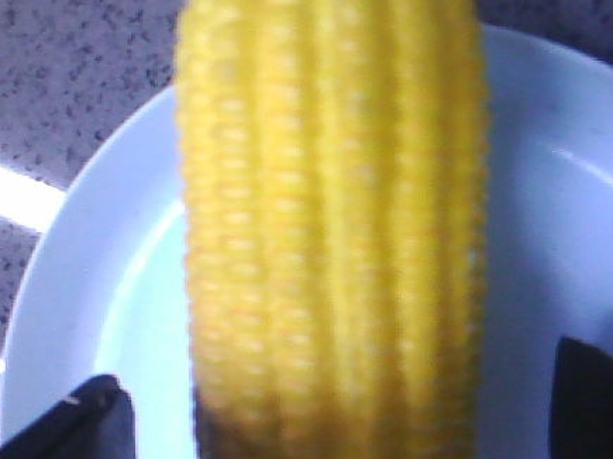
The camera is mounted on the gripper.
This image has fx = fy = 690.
1. Can you tell me which is farther away, the spot at pixel [131, 263] or the spot at pixel [562, 307]?
the spot at pixel [131, 263]
2. At what distance from the camera does the corn at [331, 162] appear in cm?
approx. 9.8 centimeters
3. Estimate how far from the lens the plate at [592, 218] is. Give it in cm.
approx. 13.5 centimeters
4. The spot at pixel [289, 124] closer than 20 centimeters to the lens? Return a boolean.
true
5. Does the camera see the spot at pixel [27, 61] at a greater distance than the spot at pixel [207, 96]? Return a boolean.
true
6. What's the distance to the spot at pixel [38, 368] from the camera position in cm?
approx. 17.6 centimeters
